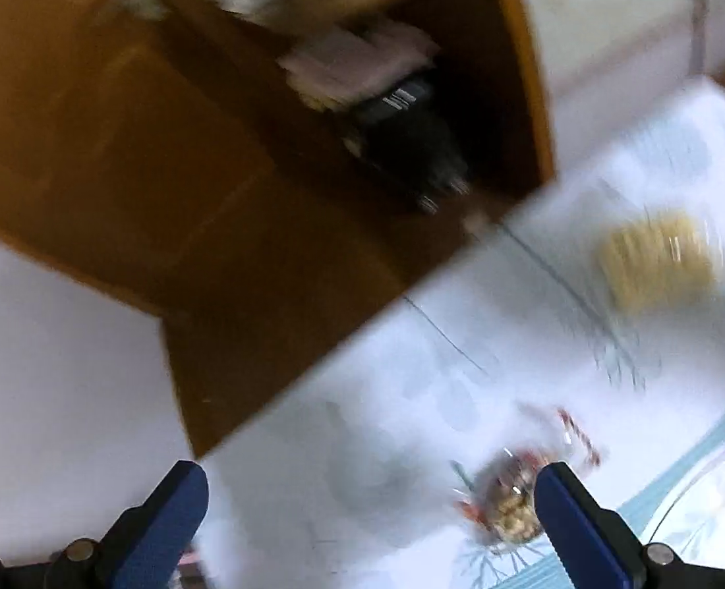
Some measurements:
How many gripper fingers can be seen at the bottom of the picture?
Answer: Two fingers
From this vantage point, how far off is the nut snack packet at x=511, y=500 (cm)? A rough figure will do.
Answer: 19 cm
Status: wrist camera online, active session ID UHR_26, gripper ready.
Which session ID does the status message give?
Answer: The active session ID is UHR_26.
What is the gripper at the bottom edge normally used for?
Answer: It is used for grasping and picking up objects.
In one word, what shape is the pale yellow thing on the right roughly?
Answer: Square
I'd like to know the distance between the nut snack packet at x=511, y=500 and the spot at pixel x=401, y=399. Give it in cm. A rough figure will do.
Answer: 10 cm
